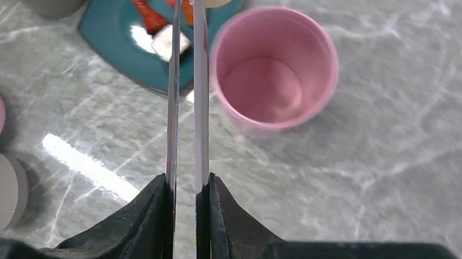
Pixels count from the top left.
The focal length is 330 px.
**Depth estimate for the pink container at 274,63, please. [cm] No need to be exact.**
about 43 centimetres

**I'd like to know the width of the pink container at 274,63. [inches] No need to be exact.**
about 4 inches

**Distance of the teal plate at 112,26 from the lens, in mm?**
about 444 millimetres

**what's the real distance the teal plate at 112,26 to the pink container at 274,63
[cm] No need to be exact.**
about 22 centimetres

